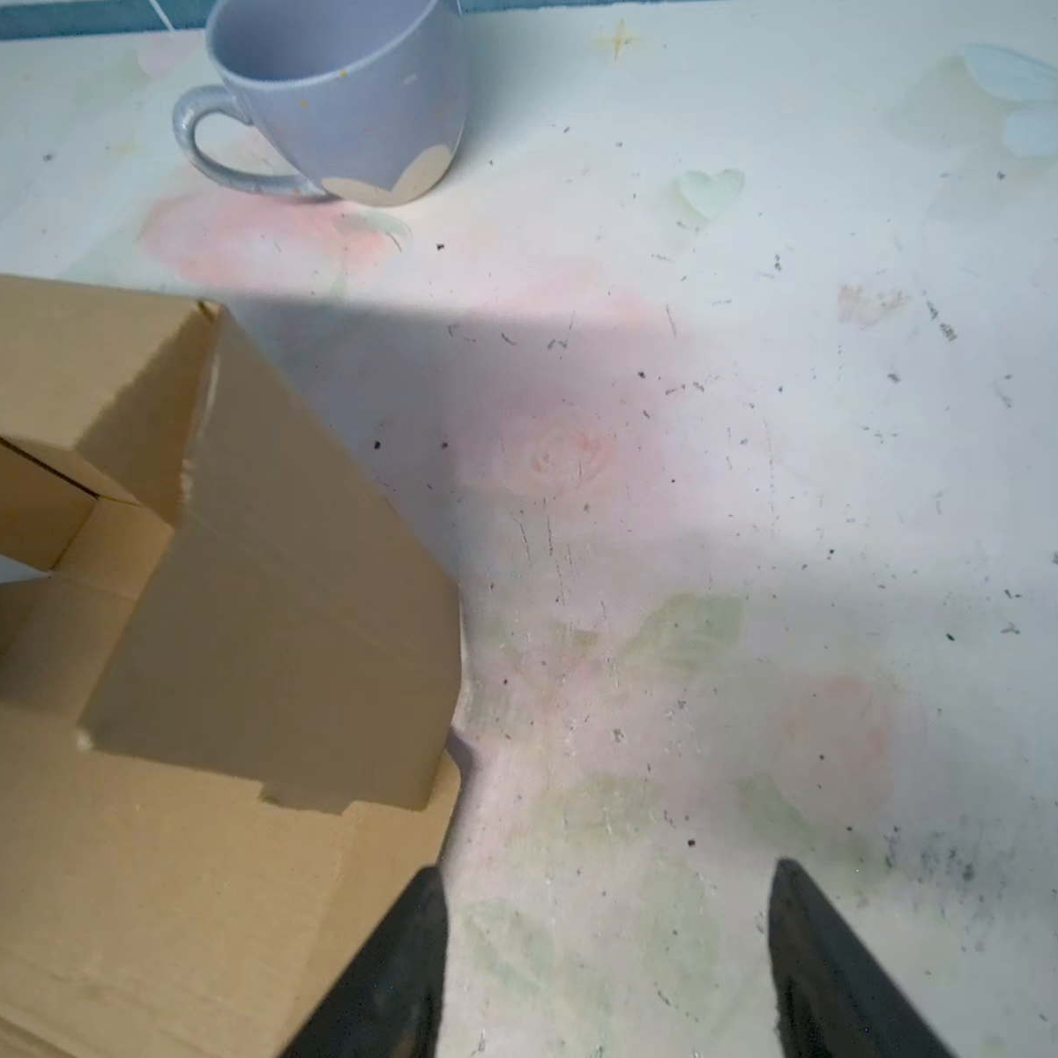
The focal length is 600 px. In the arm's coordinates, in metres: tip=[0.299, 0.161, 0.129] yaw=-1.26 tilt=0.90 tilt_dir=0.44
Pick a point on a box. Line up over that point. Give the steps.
Box: pixel (75, 901)
Going straight down, the gripper lands at: (650, 864)
Error right in the picture ≈ -0.216 m
Error up in the picture ≈ -0.012 m
Picture right, in the arm's axes = (cos(yaw), sin(yaw)) = (cos(-1.26), sin(-1.26)) = (0.306, -0.952)
Picture up, in the arm's axes = (-sin(yaw), cos(yaw)) = (0.952, 0.306)
Move = error right × picture right + error up × picture up = -0.216 × (0.306, -0.952) + (-0.012) × (0.952, 0.306) = (-0.078, 0.202) m
Target = tip + move = (0.299, 0.161) + (-0.078, 0.202) = (0.221, 0.363) m
Length of the move = √((-0.078)² + 0.202²) = 0.217 m
Already lined up (within 0.02 m)? 0.217 ≥ 0.02, so no
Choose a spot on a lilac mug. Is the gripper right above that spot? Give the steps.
Lilac mug: pixel (346, 75)
Going straight down, the gripper lands at: (650, 864)
Error right in the picture ≈ -0.113 m
Error up in the picture ≈ 0.290 m
Picture right, in the arm's axes = (cos(yaw), sin(yaw)) = (cos(-1.26), sin(-1.26)) = (0.306, -0.952)
Picture up, in the arm's axes = (-sin(yaw), cos(yaw)) = (0.952, 0.306)
Move = error right × picture right + error up × picture up = -0.113 × (0.306, -0.952) + 0.290 × (0.952, 0.306) = (0.242, 0.196) m
Target = tip + move = (0.299, 0.161) + (0.242, 0.196) = (0.541, 0.357) m
Length of the move = √(0.242² + 0.196²) = 0.311 m
Lined up (within 0.02 m)? 0.311 ≥ 0.02, so no
